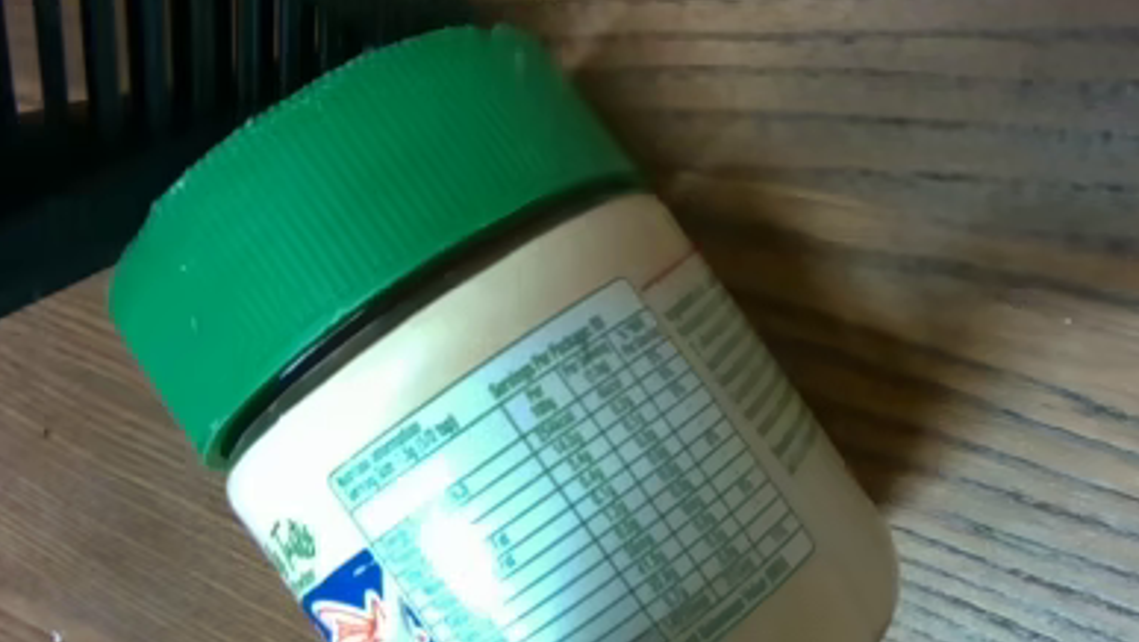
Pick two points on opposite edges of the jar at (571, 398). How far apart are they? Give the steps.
Physical span: about 6.0 cm
Edges: (296, 590), (726, 291)
Span in the image = sqrt((726 - 296)^2 + (590 - 291)^2) = 524 px
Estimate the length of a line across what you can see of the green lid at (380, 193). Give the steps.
Physical span: about 5.8 cm
Edges: (139, 360), (558, 71)
Span in the image = sqrt((558 - 139)^2 + (360 - 71)^2) = 509 px
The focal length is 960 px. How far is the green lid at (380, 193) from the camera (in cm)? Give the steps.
Distance from the camera = focal length * physical span / span in the image = 960 * 5.8 / 509 = 10.9 cm
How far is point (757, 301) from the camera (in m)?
0.14
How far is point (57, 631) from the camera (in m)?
0.30
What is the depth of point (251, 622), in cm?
24.3
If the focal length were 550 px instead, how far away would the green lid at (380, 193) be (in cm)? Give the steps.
Distance from the camera = focal length * physical span / span in the image = 550 * 5.8 / 509 = 6.3 cm
